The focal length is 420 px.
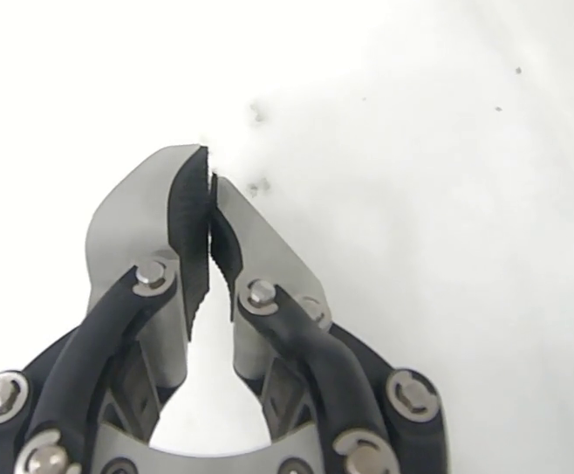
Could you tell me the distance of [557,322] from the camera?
0.427ft

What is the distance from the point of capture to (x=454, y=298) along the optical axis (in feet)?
0.46

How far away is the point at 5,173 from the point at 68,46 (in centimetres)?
8.3

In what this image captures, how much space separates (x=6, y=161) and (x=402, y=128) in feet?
0.70

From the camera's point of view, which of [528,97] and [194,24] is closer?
[528,97]

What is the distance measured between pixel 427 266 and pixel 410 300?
12mm

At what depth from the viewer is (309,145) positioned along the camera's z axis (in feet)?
0.50

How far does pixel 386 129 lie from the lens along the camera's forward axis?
0.463 feet

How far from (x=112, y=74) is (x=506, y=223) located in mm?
170

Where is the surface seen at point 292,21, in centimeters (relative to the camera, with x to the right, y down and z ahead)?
(0.3, -8.0, 14.9)

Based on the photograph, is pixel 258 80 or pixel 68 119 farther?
pixel 68 119

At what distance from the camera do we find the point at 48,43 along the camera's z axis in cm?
19.6

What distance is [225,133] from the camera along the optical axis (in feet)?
0.54

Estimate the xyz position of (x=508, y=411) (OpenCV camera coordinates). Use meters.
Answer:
(0.065, 0.051, 0.137)

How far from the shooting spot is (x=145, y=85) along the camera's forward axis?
176 mm

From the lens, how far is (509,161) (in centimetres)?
13.0

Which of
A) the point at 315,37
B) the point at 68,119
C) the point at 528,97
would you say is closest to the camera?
the point at 528,97

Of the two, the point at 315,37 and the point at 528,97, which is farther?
the point at 315,37

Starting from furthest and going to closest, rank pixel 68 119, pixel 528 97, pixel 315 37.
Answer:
pixel 68 119 → pixel 315 37 → pixel 528 97

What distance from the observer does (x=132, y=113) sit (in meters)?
0.18

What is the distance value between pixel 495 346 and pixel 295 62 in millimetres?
113

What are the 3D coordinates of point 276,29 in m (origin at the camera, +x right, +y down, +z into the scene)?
(-0.003, -0.079, 0.152)

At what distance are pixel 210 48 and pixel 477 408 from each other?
0.16 m
